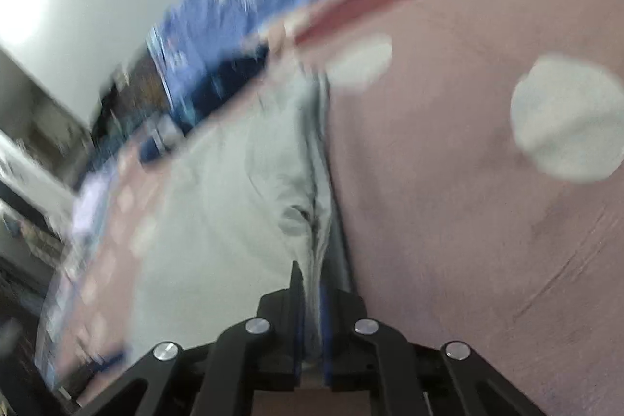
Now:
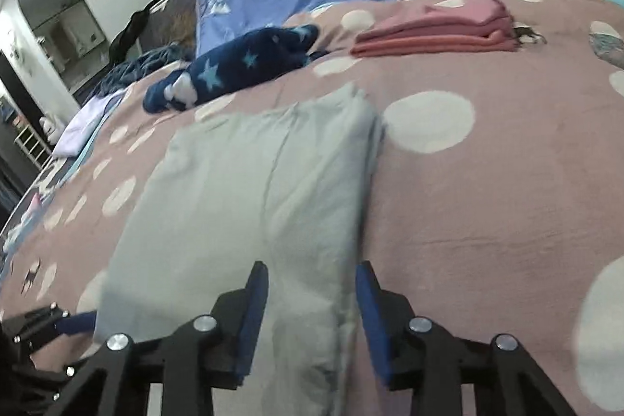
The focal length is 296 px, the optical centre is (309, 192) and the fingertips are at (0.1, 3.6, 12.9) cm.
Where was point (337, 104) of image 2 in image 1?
[291, 85]
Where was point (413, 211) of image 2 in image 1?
[361, 134]
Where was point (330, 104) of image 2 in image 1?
[287, 89]
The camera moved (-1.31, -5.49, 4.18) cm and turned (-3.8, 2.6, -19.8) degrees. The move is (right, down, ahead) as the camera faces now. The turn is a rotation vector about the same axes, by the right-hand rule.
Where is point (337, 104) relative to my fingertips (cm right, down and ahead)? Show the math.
Same point in image 1: (291, 85)
Lens distortion: small
Corrected for the turn = (291, 85) rotated by (3.8, -2.6, 19.8) degrees = (319, 60)
Parallax in y = 60 - 104 = -44 px
Pixels from centre = 60 - 192 = -132 px
Depth = (focal length * move down - pixels from centre * move ahead) / parallax = (296 * (-5.49) - (-132) * 4.18) / (-44) = (-1625.04 - (-551.76)) / (-44) = -1073.28 / (-44) = 24.4 cm
Right of the camera: about 2.4 cm
Down from the camera: about -7.6 cm
Offset = (right, down, depth) - fingertips = (2.4, -7.6, 24.4) - (0.1, 3.6, 12.9) = (2.3, -11.2, 11.5) cm
Between the fingers? no
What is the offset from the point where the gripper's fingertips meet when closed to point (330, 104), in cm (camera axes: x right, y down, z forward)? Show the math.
Same point in image 1: (287, 89)
Lens distortion: too large to triangulate
Depth by eye: about 24.6 cm
Right of the camera: about 1.8 cm
Down from the camera: about -7.6 cm
Offset = (right, down, depth) - fingertips = (1.8, -7.6, 24.6) - (0.1, 3.6, 12.9) = (1.7, -11.2, 11.7) cm
Between the fingers? no
